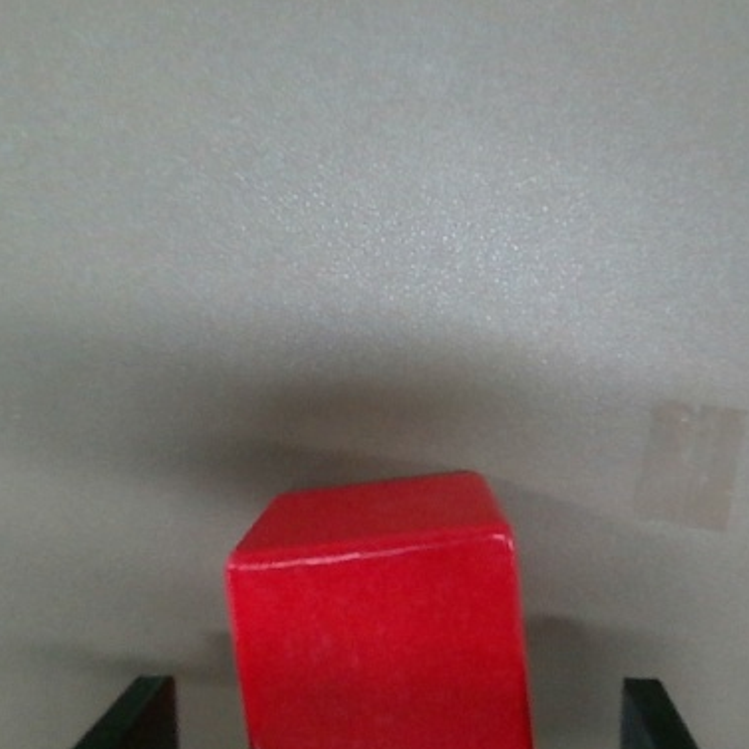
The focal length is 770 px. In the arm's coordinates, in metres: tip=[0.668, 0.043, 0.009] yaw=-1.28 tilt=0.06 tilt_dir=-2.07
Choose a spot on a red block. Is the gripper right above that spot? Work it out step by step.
Red block: at (380, 646)
Spot straight below the gripper: (400, 697)
Error right in the image ~ -0.002 m
Error up in the image ~ 0.027 m
Image right, in the arm's axes = (cos(yaw), sin(yaw)) = (cos(-1.28), sin(-1.28)) = (0.287, -0.958)
Image up, in the arm's axes = (-sin(yaw), cos(yaw)) = (0.958, 0.287)
Move = error right * image right + error up * image up = -0.002 * (0.287, -0.958) + 0.027 * (0.958, 0.287) = (0.025, 0.010) m
Target = tip + move = (0.668, 0.043) + (0.025, 0.010) = (0.693, 0.053) m
Distance to move = sqrt(0.025**2 + 0.010**2) = 0.027 m
Lined up (within 0.02 m)? 0.027 >= 0.02, so no
